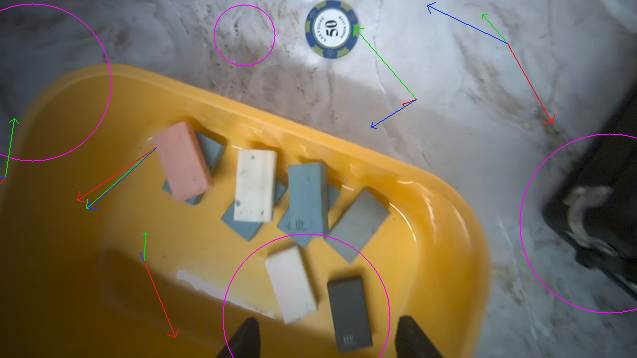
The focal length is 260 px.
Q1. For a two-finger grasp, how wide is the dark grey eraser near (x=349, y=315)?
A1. ~2.5 cm

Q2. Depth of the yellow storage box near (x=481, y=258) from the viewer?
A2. ~12.6 cm

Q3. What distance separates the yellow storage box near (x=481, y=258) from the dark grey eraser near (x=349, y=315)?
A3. ~9.5 cm

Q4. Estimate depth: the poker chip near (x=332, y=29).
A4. ~19.2 cm

